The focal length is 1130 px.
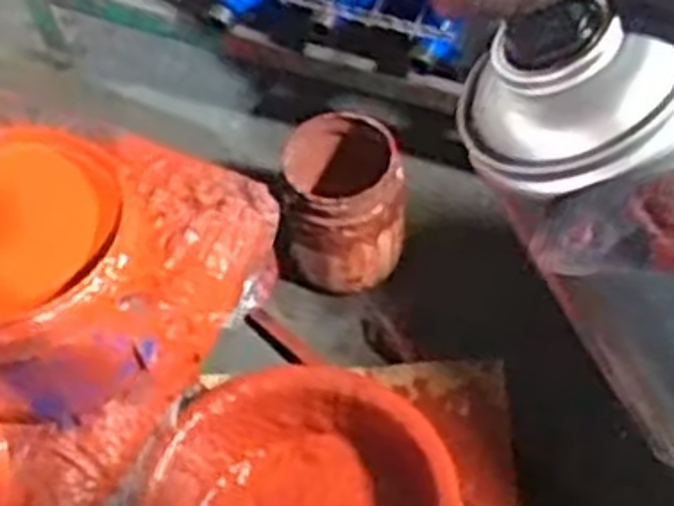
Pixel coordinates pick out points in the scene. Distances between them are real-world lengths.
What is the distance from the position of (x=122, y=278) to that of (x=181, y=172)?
200 mm

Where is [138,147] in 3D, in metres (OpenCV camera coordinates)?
(-0.144, -0.076, 0.824)

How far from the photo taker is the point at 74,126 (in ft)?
2.83

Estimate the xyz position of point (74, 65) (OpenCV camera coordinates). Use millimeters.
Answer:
(-266, -190, 1159)

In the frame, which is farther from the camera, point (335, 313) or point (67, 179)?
point (335, 313)

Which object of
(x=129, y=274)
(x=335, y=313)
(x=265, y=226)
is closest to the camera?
(x=129, y=274)

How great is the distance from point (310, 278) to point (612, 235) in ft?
2.31

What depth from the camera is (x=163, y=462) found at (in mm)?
786

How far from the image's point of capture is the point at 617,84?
0.27m

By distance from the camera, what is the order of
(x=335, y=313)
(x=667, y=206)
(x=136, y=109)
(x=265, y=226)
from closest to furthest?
(x=667, y=206)
(x=265, y=226)
(x=335, y=313)
(x=136, y=109)

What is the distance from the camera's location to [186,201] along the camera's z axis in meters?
0.79

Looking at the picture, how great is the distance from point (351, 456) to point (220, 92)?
0.46 m

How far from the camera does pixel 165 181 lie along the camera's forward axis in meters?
0.81

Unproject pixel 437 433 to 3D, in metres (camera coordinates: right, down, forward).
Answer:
(0.072, 0.130, 0.807)

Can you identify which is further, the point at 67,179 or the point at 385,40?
the point at 385,40

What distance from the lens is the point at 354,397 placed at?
2.656 feet

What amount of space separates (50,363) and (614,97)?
44.5 cm

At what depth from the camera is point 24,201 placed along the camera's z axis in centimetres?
65.1

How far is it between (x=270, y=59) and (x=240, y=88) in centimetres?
15.0

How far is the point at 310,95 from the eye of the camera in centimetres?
108.0

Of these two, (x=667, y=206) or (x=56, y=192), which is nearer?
(x=667, y=206)

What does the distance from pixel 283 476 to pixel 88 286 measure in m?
0.28

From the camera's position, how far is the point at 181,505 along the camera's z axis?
80.4 cm
